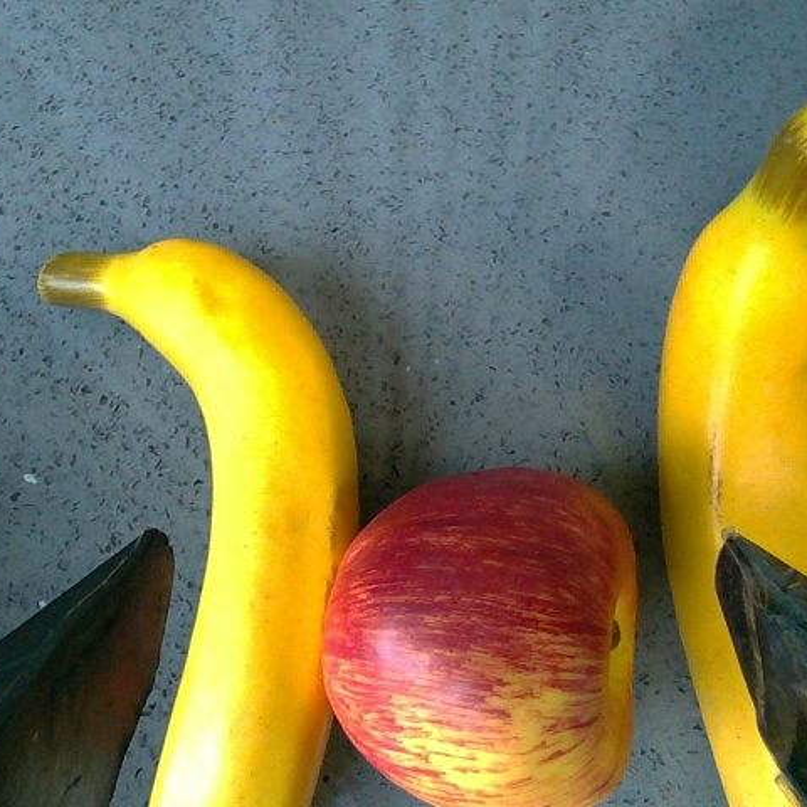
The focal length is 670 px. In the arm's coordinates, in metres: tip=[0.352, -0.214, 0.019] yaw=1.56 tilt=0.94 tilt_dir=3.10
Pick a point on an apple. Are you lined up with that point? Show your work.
Apple: at (479, 646)
Spot straight below the gripper: (414, 585)
Error right in the picture ≈ 0.011 m
Error up in the picture ≈ -0.011 m
Picture right, in the arm's axes = (cos(yaw), sin(yaw)) = (cos(1.56), sin(1.56)) = (0.011, 1.000)
Picture up, in the arm's axes = (-sin(yaw), cos(yaw)) = (-1.000, 0.011)
Move = error right × picture right + error up × picture up = 0.011 × (0.011, 1.000) + (-0.011) × (-1.000, 0.011) = (0.011, 0.011) m
New position = tip + move = (0.352, -0.214) + (0.011, 0.011) = (0.363, -0.203) m
Length of the move = √(0.011² + 0.011²) = 0.016 m
Lined up (within 0.02 m)? 0.016 < 0.02, so yes
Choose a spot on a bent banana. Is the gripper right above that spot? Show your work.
Bent banana: at (269, 506)
Spot straight below the gripper: (414, 585)
Error right in the picture ≈ -0.032 m
Error up in the picture ≈ 0.024 m
Picture right, in the arm's axes = (cos(yaw), sin(yaw)) = (cos(1.56), sin(1.56)) = (0.011, 1.000)
Picture up, in the arm's axes = (-sin(yaw), cos(yaw)) = (-1.000, 0.011)
Move = error right × picture right + error up × picture up = -0.032 × (0.011, 1.000) + 0.024 × (-1.000, 0.011) = (-0.024, -0.032) m
New position = tip + move = (0.352, -0.214) + (-0.024, -0.032) = (0.328, -0.246) m
Length of the move = √((-0.024)² + (-0.032)²) = 0.040 m
Lined up (within 0.02 m)? 0.040 ≥ 0.02, so no
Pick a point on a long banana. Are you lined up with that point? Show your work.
Long banana: at (748, 387)
Spot straight below the gripper: (414, 585)
Error right in the picture ≈ 0.084 m
Error up in the picture ≈ 0.053 m
Picture right, in the arm's axes = (cos(yaw), sin(yaw)) = (cos(1.56), sin(1.56)) = (0.011, 1.000)
Picture up, in the arm's axes = (-sin(yaw), cos(yaw)) = (-1.000, 0.011)
Move = error right × picture right + error up × picture up = 0.084 × (0.011, 1.000) + 0.053 × (-1.000, 0.011) = (-0.052, 0.085) m
New position = tip + move = (0.352, -0.214) + (-0.052, 0.085) = (0.300, -0.129) m
Length of the move = √((-0.052)² + 0.085²) = 0.100 m
Lined up (within 0.02 m)? 0.100 ≥ 0.02, so no
